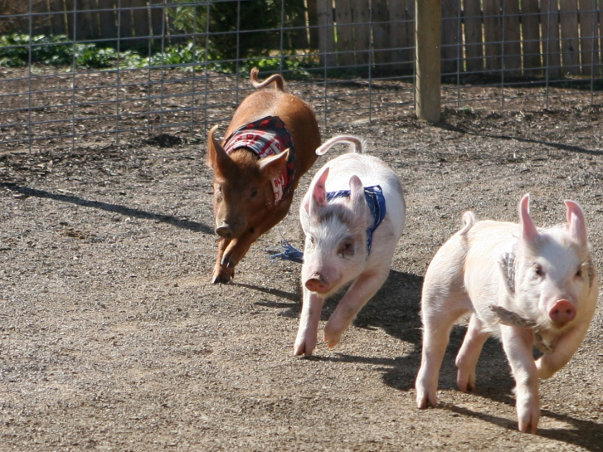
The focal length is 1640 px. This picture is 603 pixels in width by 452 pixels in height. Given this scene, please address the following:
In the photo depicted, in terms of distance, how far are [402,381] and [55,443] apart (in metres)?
1.93

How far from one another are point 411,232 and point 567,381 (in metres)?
4.35

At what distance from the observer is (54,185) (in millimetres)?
13872

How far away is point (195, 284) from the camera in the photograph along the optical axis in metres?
9.97

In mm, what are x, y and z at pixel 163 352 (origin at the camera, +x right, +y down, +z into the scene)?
(-672, 620, 8022)

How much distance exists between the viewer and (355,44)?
2284cm

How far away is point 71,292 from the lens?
9615mm

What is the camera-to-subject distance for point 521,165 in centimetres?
1506

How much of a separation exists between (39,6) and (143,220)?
47.2 ft

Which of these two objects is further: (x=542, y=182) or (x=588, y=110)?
(x=588, y=110)

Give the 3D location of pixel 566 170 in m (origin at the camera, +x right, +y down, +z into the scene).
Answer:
(2.36, -0.49, 14.63)

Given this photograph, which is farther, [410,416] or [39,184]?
[39,184]

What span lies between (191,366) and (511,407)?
1.60m

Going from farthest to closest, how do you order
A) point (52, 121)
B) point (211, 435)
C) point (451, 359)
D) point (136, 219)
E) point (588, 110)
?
point (588, 110) → point (52, 121) → point (136, 219) → point (451, 359) → point (211, 435)

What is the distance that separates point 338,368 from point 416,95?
34.9 feet

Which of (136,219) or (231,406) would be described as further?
(136,219)

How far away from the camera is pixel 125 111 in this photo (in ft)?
60.5

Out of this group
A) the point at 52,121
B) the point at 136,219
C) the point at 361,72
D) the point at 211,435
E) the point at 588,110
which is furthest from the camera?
the point at 361,72

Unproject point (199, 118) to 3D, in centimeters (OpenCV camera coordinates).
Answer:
(-113, -119, 1812)

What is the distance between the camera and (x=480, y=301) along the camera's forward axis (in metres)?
6.36

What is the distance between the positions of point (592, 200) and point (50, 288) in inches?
196

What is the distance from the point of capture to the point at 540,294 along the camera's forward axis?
5.64 meters

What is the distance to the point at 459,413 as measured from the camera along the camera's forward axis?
6.83 m
